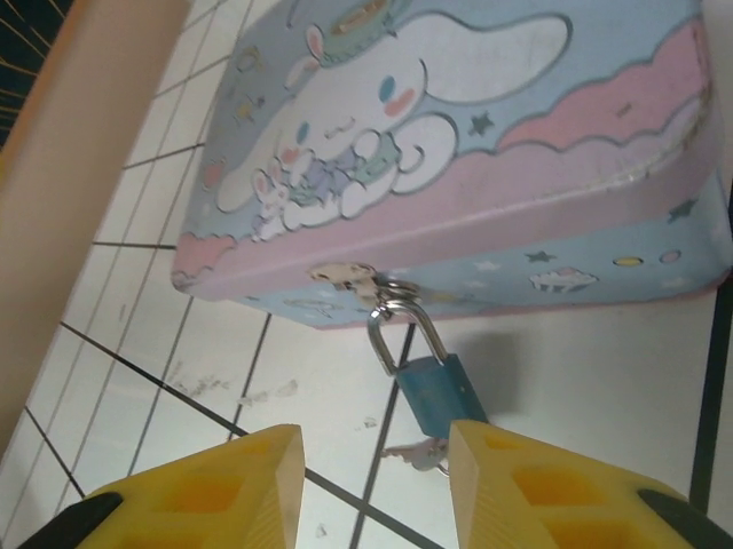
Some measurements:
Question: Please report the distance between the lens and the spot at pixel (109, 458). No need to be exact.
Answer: 13 inches

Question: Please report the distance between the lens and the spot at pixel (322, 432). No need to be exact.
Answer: 8 inches

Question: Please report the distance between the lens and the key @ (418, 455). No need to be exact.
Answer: 6 inches

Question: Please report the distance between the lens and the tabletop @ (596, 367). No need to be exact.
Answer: 5 inches

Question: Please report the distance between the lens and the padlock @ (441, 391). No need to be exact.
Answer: 5 inches

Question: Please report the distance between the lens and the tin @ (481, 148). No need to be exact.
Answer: 4 inches

